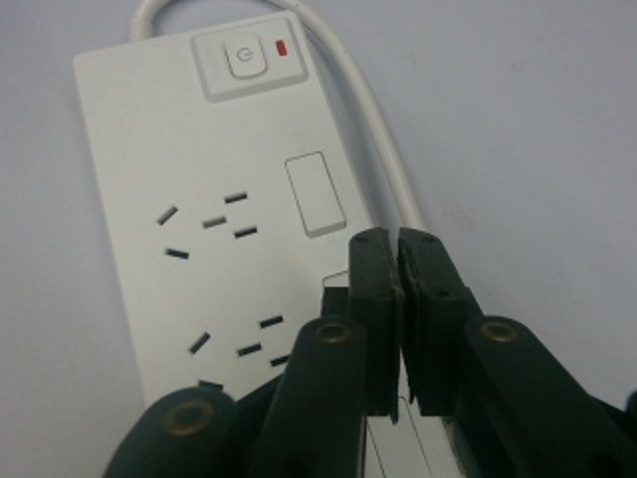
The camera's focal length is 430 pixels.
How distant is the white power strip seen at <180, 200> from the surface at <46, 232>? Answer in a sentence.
From the surface at <46, 232> to the white power strip seen at <180, 200> it is 61 mm.
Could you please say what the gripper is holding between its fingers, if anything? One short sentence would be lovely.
The gripper isn't holding anything between its fingers.
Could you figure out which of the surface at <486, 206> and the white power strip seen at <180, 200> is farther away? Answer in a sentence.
As for the surface at <486, 206> and the white power strip seen at <180, 200>, the farther away is the surface at <486, 206>.
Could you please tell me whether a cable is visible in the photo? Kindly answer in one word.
Yes
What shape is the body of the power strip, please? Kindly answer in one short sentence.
The body of the power strip is a long rectangle.
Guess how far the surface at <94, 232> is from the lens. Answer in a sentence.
From the lens, the surface at <94, 232> is about 171 mm away.
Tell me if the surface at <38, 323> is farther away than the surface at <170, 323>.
yes
